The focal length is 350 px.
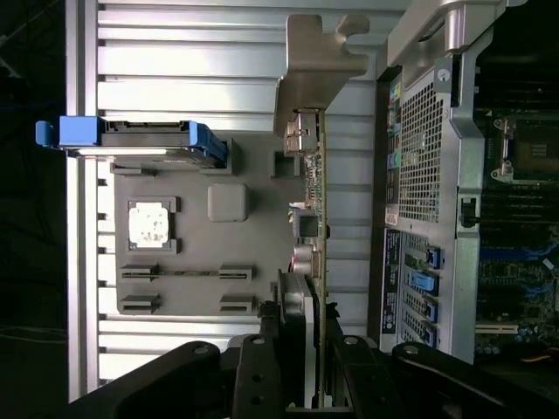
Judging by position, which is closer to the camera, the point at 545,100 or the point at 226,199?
the point at 226,199

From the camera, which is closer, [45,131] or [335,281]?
[45,131]

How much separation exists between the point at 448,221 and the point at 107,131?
0.249 m

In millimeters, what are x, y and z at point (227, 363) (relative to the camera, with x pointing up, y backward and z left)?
(-44, -102, 15)

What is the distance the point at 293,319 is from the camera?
0.403ft

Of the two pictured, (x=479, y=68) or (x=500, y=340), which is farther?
(x=500, y=340)

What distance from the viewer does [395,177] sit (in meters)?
0.354

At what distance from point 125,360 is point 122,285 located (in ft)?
0.307

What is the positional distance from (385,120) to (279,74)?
0.130 metres

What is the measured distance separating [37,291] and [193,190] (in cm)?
122.6

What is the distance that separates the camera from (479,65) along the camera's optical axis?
36.7cm

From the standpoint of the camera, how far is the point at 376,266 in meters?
0.386

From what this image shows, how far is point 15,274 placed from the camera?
126.0cm

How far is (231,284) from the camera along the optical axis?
39.8 cm

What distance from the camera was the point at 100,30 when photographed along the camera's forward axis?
39.1 centimetres

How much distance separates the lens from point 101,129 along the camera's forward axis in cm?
24.2

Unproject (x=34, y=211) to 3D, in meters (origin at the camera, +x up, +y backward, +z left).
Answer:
(0.008, -1.236, 0.887)
